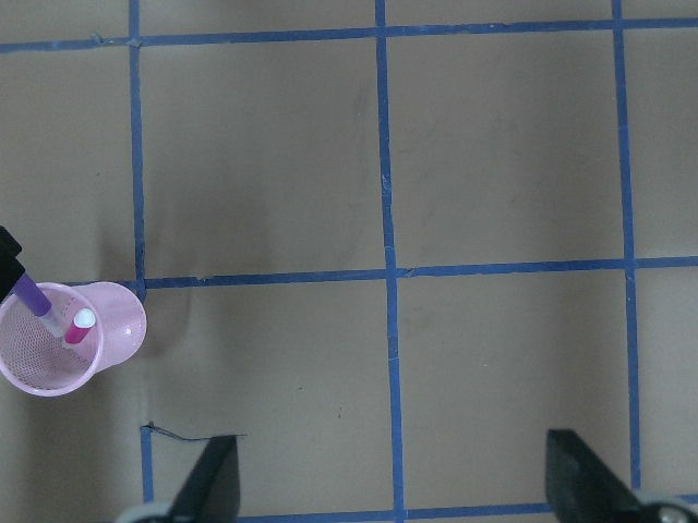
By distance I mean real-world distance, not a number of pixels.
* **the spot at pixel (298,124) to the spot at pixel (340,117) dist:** 4.1 cm
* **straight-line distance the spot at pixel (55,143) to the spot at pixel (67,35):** 10.3 cm
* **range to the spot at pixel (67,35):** 47.9 cm
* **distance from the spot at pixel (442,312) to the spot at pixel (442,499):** 18.3 cm
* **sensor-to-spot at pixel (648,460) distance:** 49.4 cm
